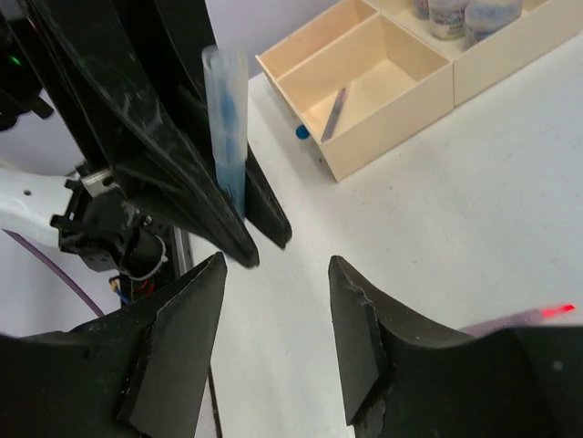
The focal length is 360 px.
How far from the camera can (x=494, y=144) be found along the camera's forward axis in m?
0.39

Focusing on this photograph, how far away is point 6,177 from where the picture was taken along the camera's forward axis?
353 millimetres

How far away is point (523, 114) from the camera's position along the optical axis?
39.2cm

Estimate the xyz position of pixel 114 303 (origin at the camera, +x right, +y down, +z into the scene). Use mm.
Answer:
(-246, 109, 491)

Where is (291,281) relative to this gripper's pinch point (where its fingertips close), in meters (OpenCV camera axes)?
(0.005, 0.048, 0.256)

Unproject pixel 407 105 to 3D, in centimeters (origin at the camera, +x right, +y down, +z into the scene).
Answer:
(12.8, -13.1, 39.1)

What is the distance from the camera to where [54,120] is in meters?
0.62

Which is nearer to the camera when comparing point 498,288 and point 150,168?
point 150,168

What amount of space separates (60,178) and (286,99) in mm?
274

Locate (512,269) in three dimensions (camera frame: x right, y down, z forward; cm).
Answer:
(20.1, 4.1, 32.2)

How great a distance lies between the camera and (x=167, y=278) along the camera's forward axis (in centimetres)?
46.4

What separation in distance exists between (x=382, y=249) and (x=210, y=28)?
0.29m

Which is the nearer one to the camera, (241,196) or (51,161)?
(241,196)

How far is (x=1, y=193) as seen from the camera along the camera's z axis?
1.124 feet

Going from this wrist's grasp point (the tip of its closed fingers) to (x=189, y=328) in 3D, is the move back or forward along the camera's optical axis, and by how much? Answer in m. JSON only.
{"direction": "back", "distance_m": 0.048}

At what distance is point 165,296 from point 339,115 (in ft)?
1.45

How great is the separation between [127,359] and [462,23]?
21.53 inches

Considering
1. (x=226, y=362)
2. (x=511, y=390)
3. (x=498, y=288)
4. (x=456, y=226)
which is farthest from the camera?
(x=226, y=362)

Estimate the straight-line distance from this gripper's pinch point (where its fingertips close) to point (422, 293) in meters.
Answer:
0.24

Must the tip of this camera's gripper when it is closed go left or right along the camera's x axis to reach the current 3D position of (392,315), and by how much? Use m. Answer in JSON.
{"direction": "right", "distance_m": 0.031}

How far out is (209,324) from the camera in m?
0.12

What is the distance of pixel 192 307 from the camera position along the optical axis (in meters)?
0.10

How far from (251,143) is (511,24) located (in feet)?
1.15

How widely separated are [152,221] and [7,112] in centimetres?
31.8

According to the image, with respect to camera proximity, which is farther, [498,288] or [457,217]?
[457,217]

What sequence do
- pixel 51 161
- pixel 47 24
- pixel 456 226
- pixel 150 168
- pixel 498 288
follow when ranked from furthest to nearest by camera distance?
1. pixel 51 161
2. pixel 456 226
3. pixel 498 288
4. pixel 150 168
5. pixel 47 24

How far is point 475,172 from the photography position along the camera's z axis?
0.38 m
